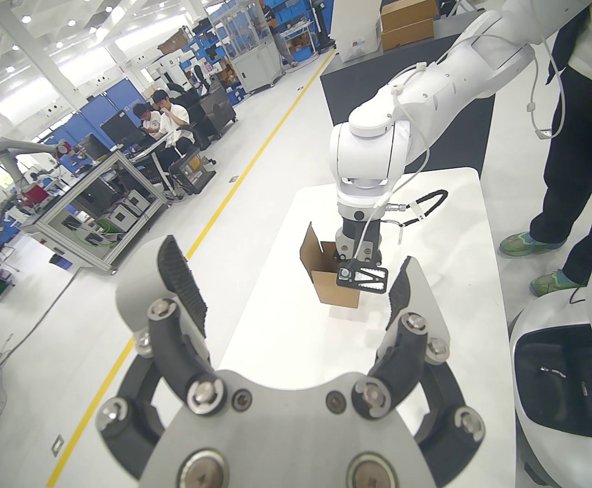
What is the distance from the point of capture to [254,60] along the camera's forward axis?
16.980 feet

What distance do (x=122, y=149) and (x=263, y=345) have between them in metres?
3.38

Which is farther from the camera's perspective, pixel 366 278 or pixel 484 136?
pixel 484 136

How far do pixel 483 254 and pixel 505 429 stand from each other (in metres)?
0.33

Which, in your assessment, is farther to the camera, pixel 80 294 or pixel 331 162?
pixel 80 294

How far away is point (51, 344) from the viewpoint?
90.32 inches

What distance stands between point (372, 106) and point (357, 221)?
0.498 feet

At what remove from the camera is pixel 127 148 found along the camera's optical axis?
9.020 feet

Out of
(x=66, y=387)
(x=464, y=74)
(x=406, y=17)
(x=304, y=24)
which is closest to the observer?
(x=464, y=74)

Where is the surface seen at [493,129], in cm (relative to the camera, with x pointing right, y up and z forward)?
(160.5, 92.3, 161.2)

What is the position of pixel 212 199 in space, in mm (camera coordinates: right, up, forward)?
(-946, 590, 2754)

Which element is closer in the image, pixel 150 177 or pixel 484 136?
pixel 484 136

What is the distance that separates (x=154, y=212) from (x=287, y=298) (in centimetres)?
310.7

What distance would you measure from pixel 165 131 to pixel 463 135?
11.746 feet

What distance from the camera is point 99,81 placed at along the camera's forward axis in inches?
203.81

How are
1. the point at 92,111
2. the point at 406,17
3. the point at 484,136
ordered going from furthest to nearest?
the point at 92,111 > the point at 484,136 > the point at 406,17

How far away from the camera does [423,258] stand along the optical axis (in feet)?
1.72

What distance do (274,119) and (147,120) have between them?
220.9 centimetres

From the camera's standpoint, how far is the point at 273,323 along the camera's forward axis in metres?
0.59

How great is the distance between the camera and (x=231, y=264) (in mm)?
1865

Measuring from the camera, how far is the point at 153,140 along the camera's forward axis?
2828mm

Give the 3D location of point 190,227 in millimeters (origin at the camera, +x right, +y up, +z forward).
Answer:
(-1146, 232, 2559)

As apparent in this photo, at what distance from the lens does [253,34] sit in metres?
5.04
